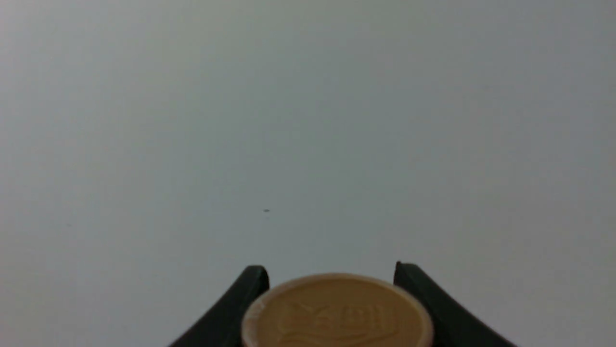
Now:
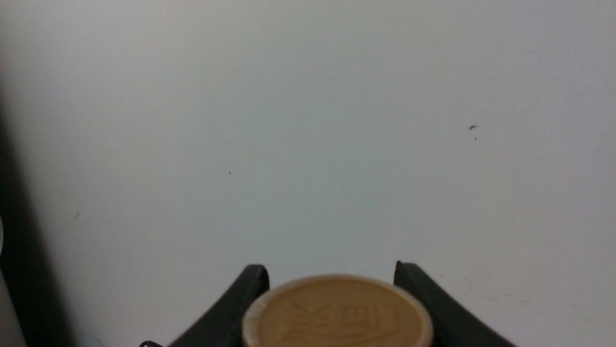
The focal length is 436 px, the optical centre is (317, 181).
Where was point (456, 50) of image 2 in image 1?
[255, 160]
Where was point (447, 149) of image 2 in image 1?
[248, 225]
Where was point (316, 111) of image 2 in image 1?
[150, 189]
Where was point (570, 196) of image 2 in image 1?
[321, 261]
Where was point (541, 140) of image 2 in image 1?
[304, 224]
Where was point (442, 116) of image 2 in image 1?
[245, 202]
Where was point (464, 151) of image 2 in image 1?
[259, 227]
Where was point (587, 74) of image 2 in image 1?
[329, 187]
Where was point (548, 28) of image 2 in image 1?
[308, 156]
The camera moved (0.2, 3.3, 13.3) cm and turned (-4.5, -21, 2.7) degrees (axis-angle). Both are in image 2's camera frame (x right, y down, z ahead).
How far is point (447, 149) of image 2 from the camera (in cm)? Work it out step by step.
Same point in image 1: (248, 225)
Lens distortion: small
Corrected for the turn = (248, 225) rotated by (4.5, 21, -2.7) degrees = (411, 190)
Parallax in y = 190 - 149 = 41 px
Pixels from centre = 190 - 181 = 9 px
Depth = (focal length * move down - pixels from centre * move ahead) / parallax = (436 * 3.3 - 9 * 13.3) / 41 = (1438.8 - 119.7) / 41 = 1319.1 / 41 = 32.2 cm
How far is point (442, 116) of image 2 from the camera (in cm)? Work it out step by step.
Same point in image 1: (245, 202)
Lens distortion: small
Corrected for the turn = (245, 202) rotated by (4.5, 21, -2.7) degrees = (407, 167)
Parallax in y = 167 - 116 = 51 px
Pixels from centre = 167 - 181 = -14 px
Depth = (focal length * move down - pixels from centre * move ahead) / parallax = (436 * 3.3 - (-14) * 13.3) / 51 = (1438.8 - (-186.2)) / 51 = 1625 / 51 = 31.9 cm
